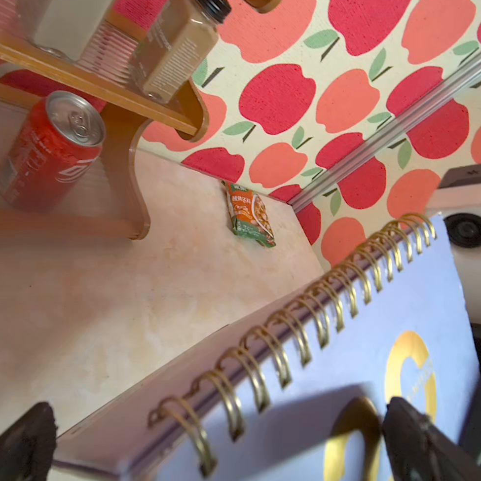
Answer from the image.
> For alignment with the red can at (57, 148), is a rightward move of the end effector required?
no
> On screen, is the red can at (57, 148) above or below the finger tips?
above
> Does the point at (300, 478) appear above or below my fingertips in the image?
below
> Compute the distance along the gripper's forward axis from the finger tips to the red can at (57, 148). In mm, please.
210 millimeters
